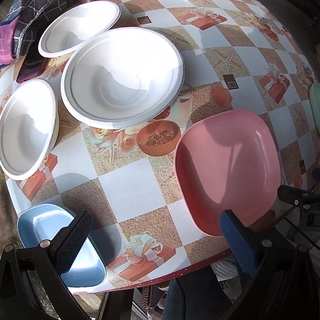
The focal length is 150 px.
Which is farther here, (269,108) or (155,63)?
(269,108)

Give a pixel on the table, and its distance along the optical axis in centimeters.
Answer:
(134,177), 17.0 centimeters

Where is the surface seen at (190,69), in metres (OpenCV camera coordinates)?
(0.041, -0.121, 0.172)

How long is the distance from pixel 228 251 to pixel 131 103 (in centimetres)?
24.0

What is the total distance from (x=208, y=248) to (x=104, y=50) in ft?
0.946

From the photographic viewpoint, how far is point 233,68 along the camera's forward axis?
0.175m

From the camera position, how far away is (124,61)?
16.7 cm

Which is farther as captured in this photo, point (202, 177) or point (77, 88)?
point (202, 177)

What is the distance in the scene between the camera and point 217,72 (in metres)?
0.174

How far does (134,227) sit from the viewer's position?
170 millimetres

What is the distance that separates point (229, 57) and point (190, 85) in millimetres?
94

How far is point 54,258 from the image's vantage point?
51 mm

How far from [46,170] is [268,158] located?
11.78 inches

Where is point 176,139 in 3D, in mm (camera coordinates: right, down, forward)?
(19, -23, 172)

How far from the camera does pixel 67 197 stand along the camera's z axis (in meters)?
0.165

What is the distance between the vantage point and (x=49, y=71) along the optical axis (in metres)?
0.161

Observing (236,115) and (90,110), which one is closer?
(90,110)

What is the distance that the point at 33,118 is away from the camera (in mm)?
161
